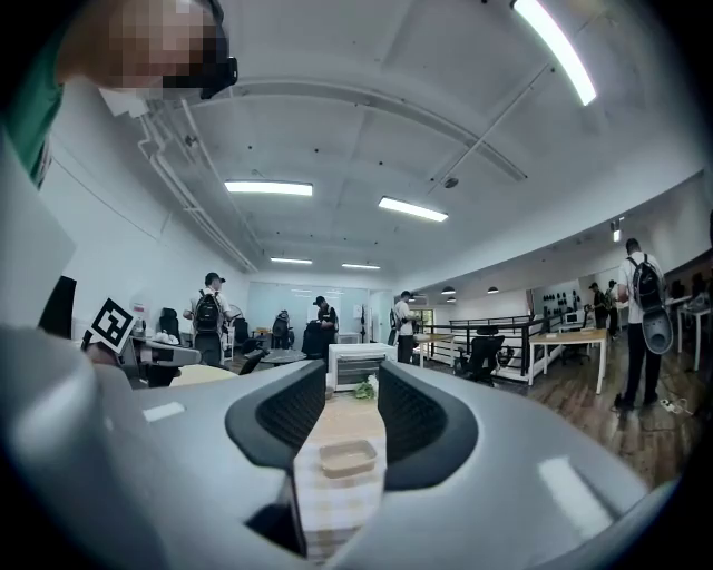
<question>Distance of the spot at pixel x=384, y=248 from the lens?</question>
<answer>Depth: 598.7 centimetres.</answer>
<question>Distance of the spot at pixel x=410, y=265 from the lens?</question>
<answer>Depth: 564.3 centimetres.</answer>
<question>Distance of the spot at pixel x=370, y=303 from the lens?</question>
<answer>Depth: 616.9 centimetres.</answer>
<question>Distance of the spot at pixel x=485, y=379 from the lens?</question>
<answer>Depth: 200.7 centimetres.</answer>
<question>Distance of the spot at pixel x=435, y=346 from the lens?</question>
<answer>Depth: 425.7 centimetres.</answer>
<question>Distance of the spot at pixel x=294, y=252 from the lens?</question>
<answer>Depth: 568.6 centimetres.</answer>
